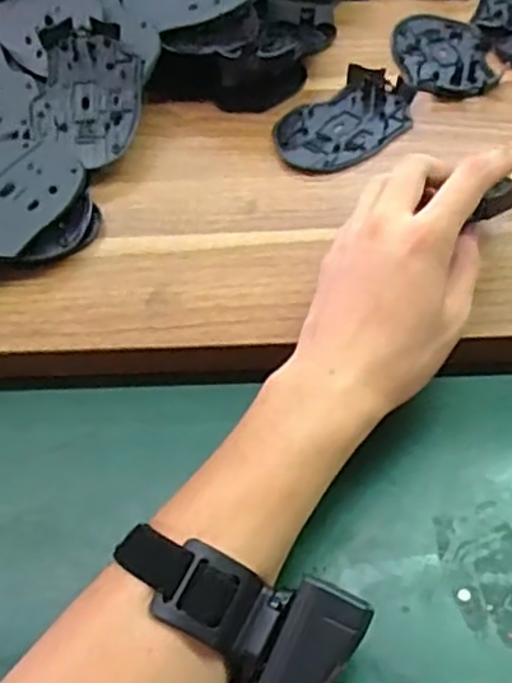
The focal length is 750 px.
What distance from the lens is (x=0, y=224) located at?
18.42 inches

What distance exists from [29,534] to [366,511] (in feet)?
0.583

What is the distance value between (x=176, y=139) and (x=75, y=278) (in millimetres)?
155

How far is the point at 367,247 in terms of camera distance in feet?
1.222

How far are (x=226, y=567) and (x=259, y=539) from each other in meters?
0.021

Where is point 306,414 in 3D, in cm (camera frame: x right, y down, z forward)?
(2.3, 3.4, 34.5)

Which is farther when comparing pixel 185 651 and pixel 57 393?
pixel 57 393

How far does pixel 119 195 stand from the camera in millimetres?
524

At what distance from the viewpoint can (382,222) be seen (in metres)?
0.374

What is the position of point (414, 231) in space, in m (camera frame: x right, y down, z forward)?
(0.077, -0.053, 0.366)

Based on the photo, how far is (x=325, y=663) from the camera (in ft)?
1.013

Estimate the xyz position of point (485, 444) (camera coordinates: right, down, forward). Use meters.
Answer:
(0.128, 0.058, 0.414)

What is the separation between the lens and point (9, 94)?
1.866 feet

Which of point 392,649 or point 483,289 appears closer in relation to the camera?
point 392,649

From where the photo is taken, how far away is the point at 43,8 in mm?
593

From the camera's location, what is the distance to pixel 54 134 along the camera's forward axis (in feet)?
1.739

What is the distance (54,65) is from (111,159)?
0.095m

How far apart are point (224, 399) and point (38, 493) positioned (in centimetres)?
11.3

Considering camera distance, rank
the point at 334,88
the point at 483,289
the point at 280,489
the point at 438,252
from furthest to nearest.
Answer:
1. the point at 334,88
2. the point at 483,289
3. the point at 438,252
4. the point at 280,489

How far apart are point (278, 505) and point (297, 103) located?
0.354 meters

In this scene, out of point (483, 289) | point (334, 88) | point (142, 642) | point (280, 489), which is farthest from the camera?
point (334, 88)

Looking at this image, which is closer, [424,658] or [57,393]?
[424,658]

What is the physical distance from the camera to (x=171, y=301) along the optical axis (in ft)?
1.488
